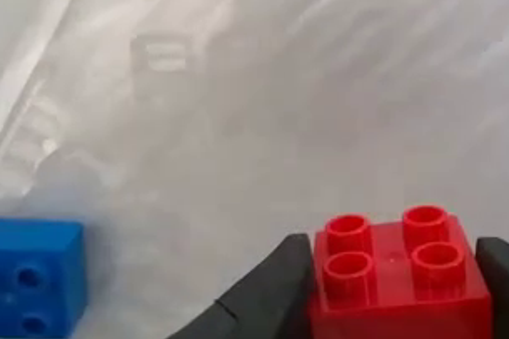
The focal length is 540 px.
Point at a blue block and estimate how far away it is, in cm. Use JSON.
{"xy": [17, 263], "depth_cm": 15.3}
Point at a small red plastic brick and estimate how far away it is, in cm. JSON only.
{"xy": [399, 306], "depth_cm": 8.6}
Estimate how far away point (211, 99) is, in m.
0.17
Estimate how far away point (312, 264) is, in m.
0.09
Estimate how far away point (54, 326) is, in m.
0.16
